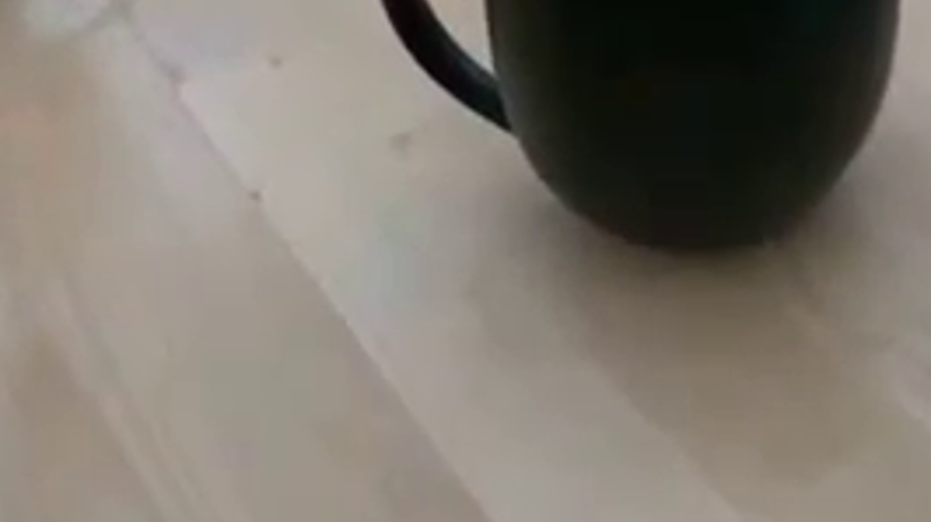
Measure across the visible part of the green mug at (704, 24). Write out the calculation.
Physical size ≈ 13.5 cm
Edges: (390, 24), (897, 24)
Apparent size = 897 - 390 = 507 px
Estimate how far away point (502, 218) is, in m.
0.339
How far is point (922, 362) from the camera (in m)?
0.270
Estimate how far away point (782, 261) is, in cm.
30.2
